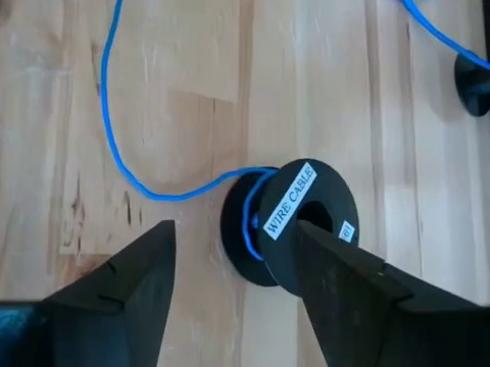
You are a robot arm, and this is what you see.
<question>Say whether the small black spool at (324, 207) is left of the gripper. (yes/no)</question>
<answer>No</answer>
<question>how far forward must the claw go to be level with the small black spool at (324, 207)
Report lengths in cm.</question>
<answer>4.6 centimeters along the approach axis.</answer>
